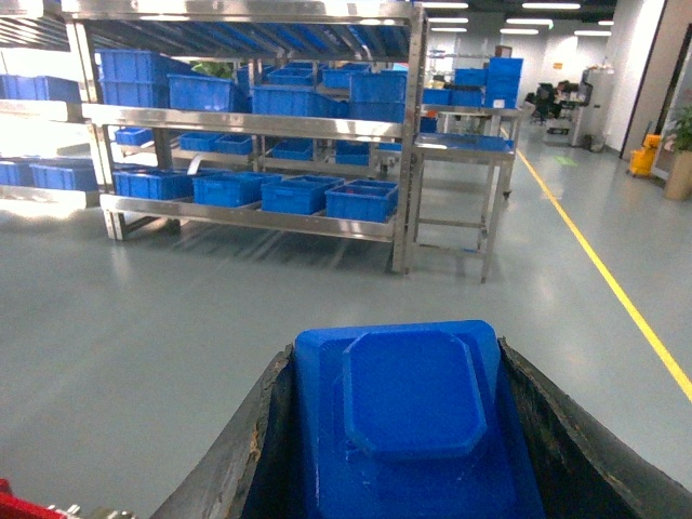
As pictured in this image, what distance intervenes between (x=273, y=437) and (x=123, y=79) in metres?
2.66

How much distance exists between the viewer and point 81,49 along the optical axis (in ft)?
7.76

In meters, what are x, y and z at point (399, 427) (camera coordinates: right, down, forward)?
(0.007, 0.026, 0.073)

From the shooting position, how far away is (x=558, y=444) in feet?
0.22

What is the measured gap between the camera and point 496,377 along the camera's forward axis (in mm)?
80

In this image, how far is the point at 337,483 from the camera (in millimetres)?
74

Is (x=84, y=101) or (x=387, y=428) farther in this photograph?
(x=84, y=101)

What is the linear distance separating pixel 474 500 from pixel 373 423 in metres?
0.02

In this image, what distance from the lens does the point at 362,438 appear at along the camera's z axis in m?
0.07

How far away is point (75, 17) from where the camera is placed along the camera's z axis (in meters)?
2.31

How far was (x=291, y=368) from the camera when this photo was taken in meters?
0.08

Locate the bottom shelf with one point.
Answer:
(250, 214)

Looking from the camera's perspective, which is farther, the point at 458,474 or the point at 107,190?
the point at 107,190

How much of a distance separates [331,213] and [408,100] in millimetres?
671

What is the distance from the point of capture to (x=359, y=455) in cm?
7.4

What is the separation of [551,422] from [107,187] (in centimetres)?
292.0

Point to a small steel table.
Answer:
(460,189)

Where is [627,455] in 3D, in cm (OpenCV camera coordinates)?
(4.1, 2.8, 6.5)

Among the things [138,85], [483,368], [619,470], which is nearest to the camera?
[619,470]
